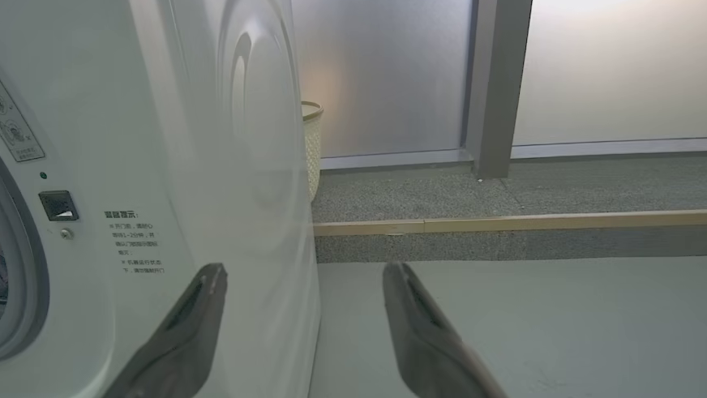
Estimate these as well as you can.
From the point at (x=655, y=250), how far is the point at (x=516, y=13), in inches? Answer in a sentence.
The vector from the point at (x=655, y=250) to the point at (x=516, y=13) has a length of 25.4 in.
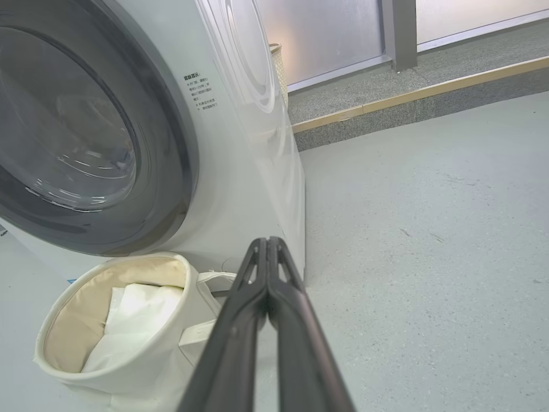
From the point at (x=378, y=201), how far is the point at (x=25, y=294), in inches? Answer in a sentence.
The vector from the point at (x=378, y=201) to the point at (x=25, y=294) has a length of 50.8 in.
